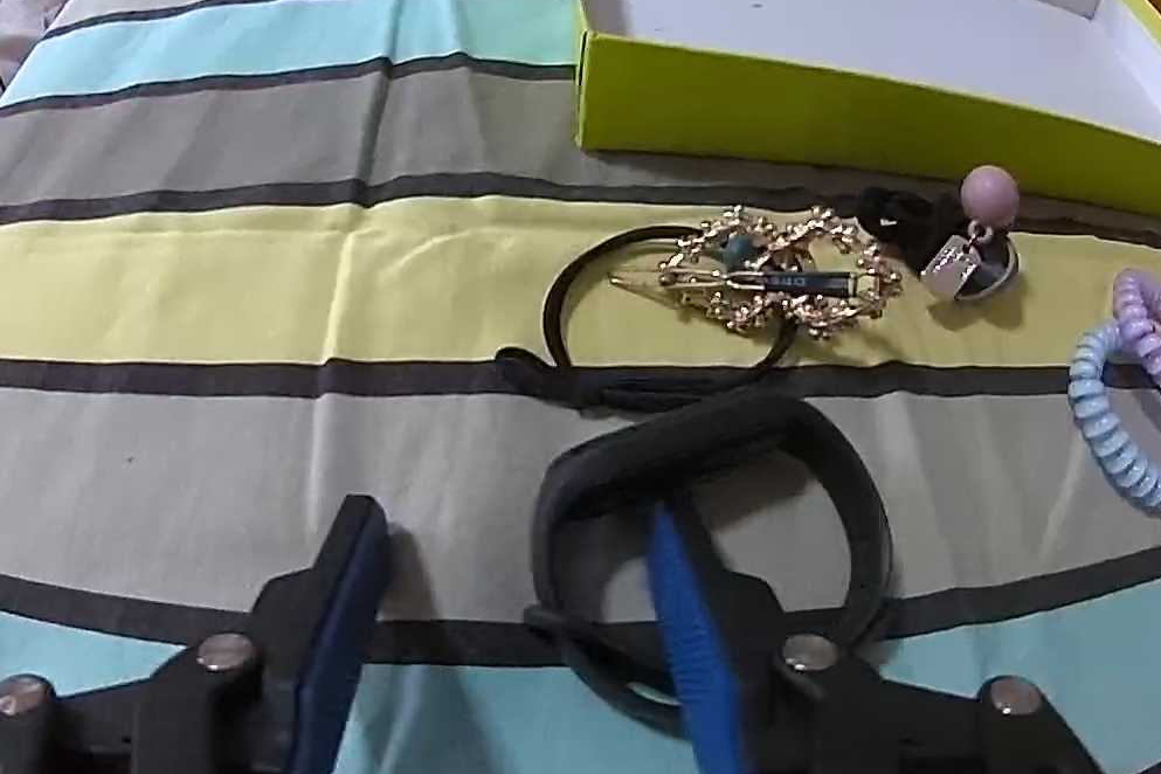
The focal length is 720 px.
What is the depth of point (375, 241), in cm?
16.1
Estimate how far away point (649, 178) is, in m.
0.173
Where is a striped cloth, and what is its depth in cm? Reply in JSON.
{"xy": [228, 265], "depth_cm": 15.8}
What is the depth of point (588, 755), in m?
0.103
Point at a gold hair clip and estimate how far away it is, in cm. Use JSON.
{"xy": [747, 270], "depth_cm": 13.9}
